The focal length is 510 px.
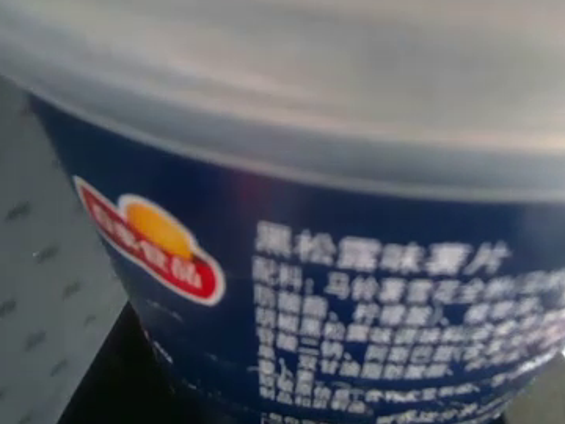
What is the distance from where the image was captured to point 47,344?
0.20 meters

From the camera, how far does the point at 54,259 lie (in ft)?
0.63

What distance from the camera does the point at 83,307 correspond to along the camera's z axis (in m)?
0.22

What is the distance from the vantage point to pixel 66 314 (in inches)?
8.24
